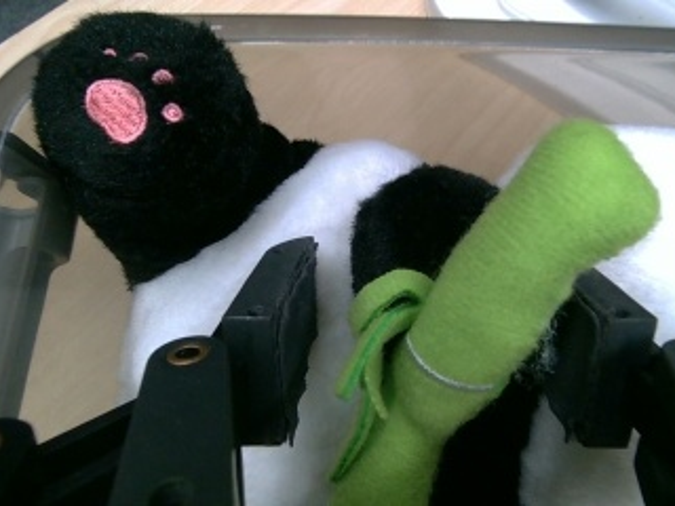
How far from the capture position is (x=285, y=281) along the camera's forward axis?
0.277 ft

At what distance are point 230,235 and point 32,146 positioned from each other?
0.159ft

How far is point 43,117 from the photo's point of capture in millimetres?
103

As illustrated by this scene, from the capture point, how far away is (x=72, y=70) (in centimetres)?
10.1

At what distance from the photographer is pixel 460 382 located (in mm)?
75

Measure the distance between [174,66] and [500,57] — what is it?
80 mm

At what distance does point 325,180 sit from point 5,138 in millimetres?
71

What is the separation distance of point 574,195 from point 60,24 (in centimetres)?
32.4

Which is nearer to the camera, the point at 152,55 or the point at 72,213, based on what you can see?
the point at 152,55

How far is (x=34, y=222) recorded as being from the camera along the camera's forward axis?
0.112m

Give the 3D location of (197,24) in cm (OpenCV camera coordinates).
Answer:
(-3.1, -5.1, 10.5)

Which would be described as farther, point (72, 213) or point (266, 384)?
point (72, 213)

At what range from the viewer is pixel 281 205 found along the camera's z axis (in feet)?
0.376

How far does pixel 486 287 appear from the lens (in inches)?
2.73

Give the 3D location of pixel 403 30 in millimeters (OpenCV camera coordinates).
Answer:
(17, -56, 115)

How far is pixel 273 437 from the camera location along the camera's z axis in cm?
7.7
